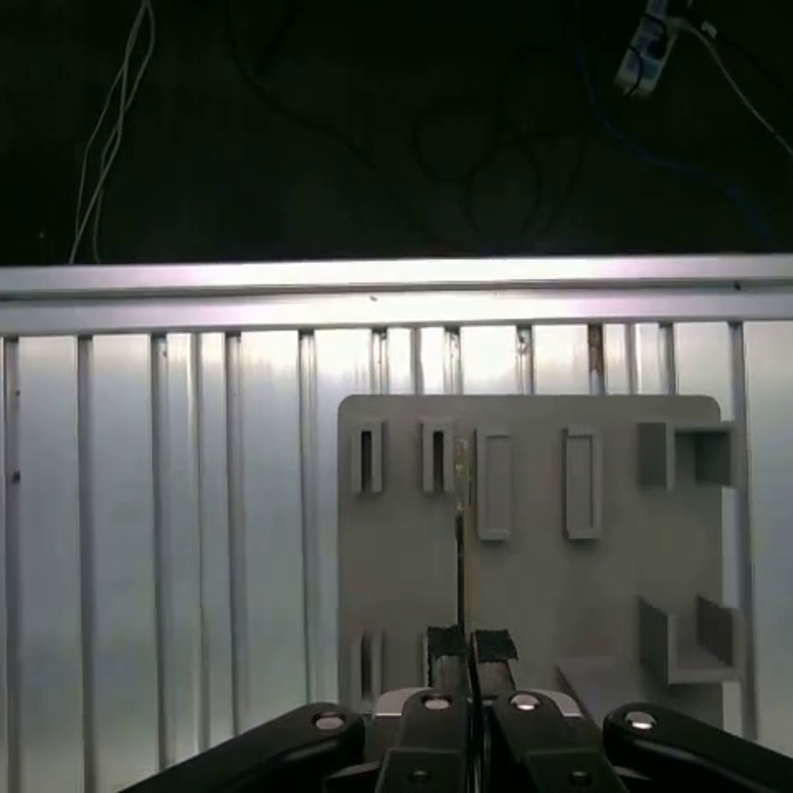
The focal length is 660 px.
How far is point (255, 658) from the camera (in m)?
0.35
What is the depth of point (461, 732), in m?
0.10
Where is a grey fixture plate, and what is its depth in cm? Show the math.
Pixel: (595, 549)
Edges: (339, 560), (721, 560)
Span in the image = 721 - 339 = 382 px
Physical span ≈ 20.6 cm
Depth = focal length · physical span / span in the image = 660 · 20.6 / 382 = 35.6 cm
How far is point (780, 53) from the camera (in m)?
1.23
